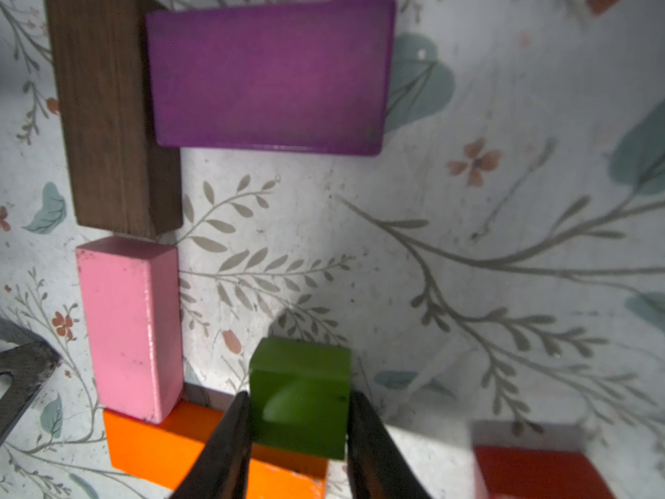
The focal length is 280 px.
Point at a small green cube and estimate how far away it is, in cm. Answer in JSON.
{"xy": [300, 374], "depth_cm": 8.1}
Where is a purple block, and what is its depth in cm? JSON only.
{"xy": [269, 77], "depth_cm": 6.4}
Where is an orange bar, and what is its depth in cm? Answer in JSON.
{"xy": [155, 451], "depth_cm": 10.9}
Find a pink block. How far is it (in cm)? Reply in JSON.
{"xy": [127, 269], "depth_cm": 8.9}
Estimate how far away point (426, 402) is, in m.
0.09
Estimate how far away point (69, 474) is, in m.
0.16
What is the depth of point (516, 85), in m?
0.07
